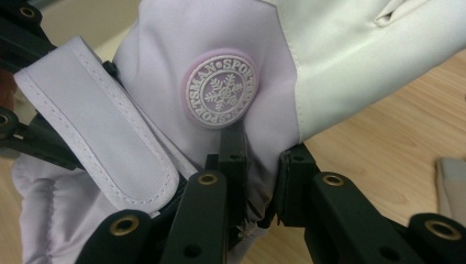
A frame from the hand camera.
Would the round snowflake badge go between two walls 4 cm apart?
Yes
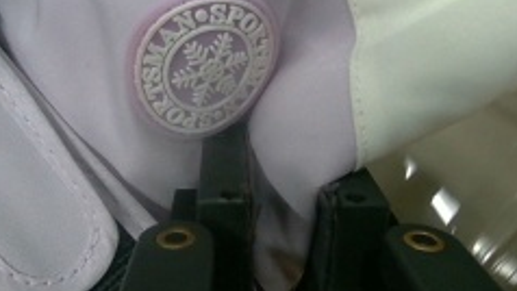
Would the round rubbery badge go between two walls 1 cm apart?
No
